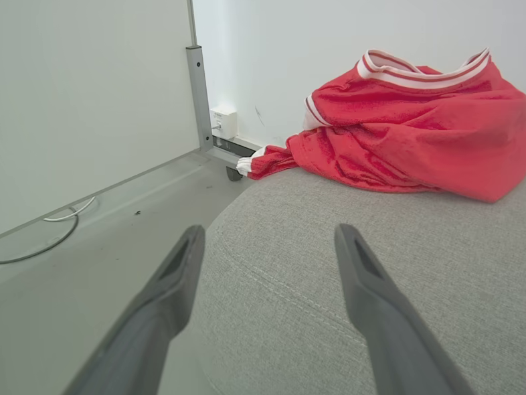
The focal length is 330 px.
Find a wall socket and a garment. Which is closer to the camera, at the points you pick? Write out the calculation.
Wall socket: at (225, 130), depth ~ 113.6 cm
Garment: at (415, 129), depth ~ 30.5 cm
Compare the depths: 30.5 < 113.6
Closer to the camera: garment
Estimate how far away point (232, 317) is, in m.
0.304
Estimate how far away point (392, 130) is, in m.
0.313
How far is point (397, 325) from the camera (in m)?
0.073
